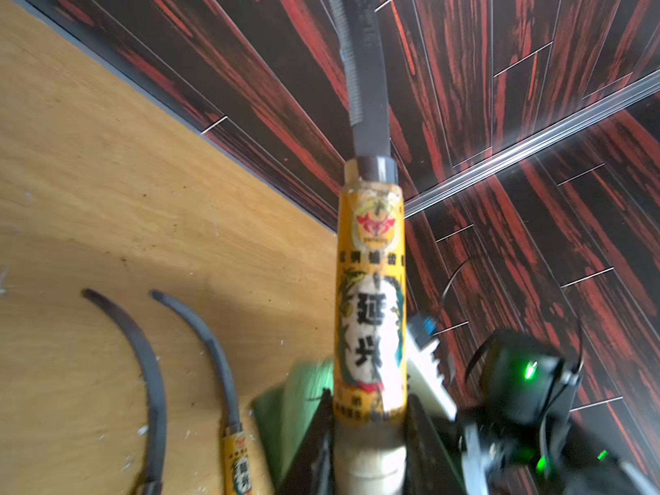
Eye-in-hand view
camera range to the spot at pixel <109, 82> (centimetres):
37.8
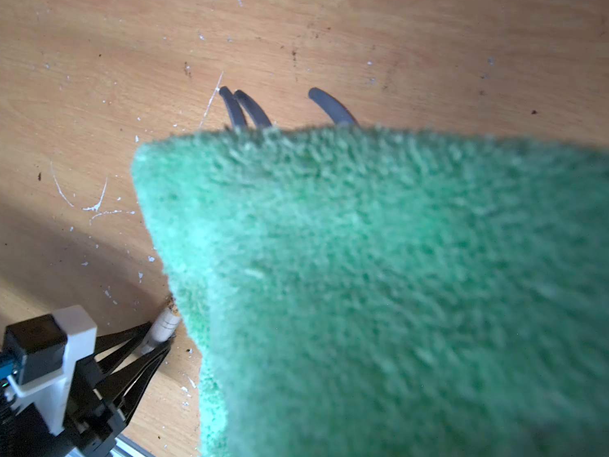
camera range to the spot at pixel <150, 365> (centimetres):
28.1
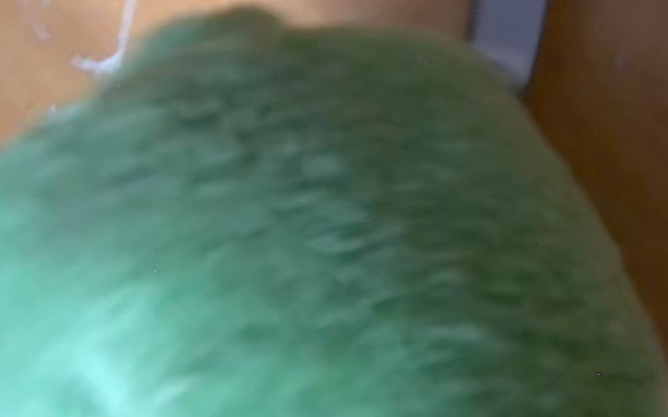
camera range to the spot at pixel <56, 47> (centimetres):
20.1
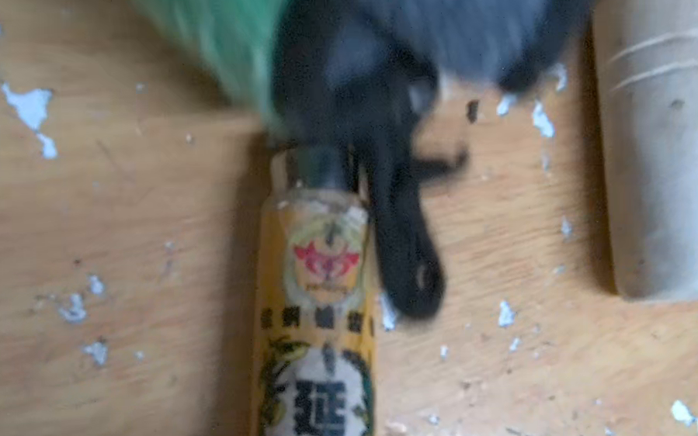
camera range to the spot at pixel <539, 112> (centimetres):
13.3
